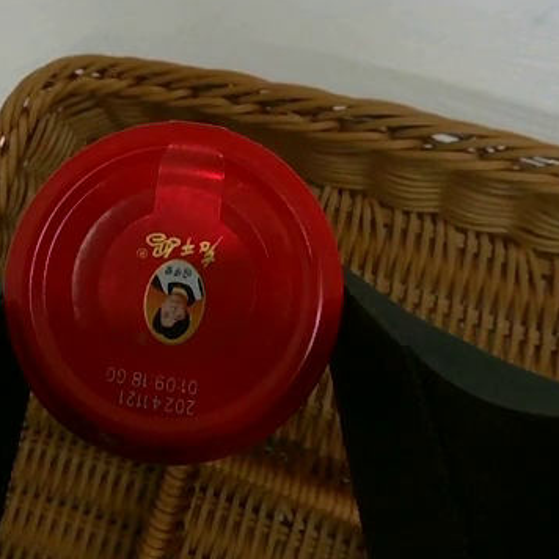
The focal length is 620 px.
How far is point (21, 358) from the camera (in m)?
0.10
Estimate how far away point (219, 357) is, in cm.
11.5
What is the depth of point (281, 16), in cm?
29.1
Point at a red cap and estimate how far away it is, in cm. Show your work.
Location: (173, 281)
Edge pixels: (173, 123), (173, 462)
Span in the image = 462 - 123 = 339 px
Physical span: about 6.4 cm
Distance = focal length * physical span / span in the image = 620 * 6.4 / 339 = 11.7 cm
